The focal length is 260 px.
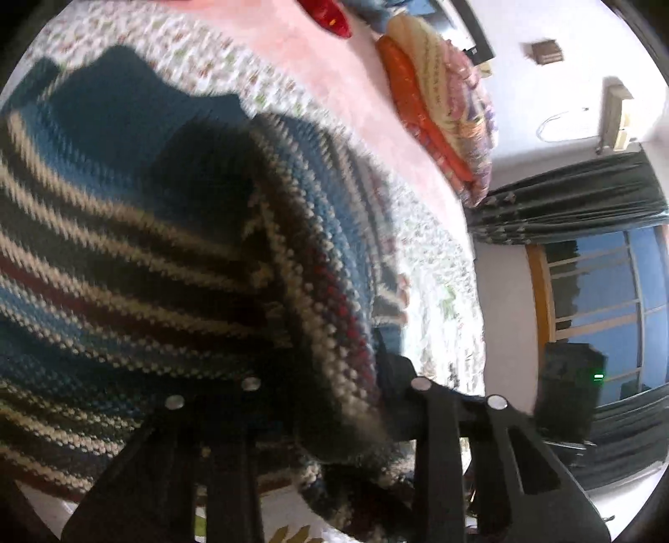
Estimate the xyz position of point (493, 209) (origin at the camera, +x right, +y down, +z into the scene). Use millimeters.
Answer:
(1644, -680, 2260)

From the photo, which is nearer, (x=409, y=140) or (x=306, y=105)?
(x=306, y=105)

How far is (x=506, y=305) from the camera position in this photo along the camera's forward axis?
2017 millimetres

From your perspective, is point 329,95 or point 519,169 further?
point 519,169

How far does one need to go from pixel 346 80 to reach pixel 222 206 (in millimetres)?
405

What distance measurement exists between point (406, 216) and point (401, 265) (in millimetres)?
101

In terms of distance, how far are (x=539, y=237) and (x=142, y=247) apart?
272.1 centimetres

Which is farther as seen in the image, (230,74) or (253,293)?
(230,74)

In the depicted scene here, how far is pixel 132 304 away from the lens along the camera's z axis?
0.098 metres

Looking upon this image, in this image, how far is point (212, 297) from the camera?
0.435 feet

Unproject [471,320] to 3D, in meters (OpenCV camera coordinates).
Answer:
(0.379, 0.129, 0.639)

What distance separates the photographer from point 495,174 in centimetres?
230.3

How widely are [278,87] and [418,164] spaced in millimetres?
424

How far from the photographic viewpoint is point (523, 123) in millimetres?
1549

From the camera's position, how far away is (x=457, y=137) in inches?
22.46

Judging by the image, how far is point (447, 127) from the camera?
54.8 centimetres

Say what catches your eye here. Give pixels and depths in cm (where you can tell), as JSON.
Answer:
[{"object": "sweater", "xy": [146, 250], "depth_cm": 10.8}, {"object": "window", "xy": [606, 301]}, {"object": "pink sheet", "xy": [356, 104], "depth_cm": 38.0}]

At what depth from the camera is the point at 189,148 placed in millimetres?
133
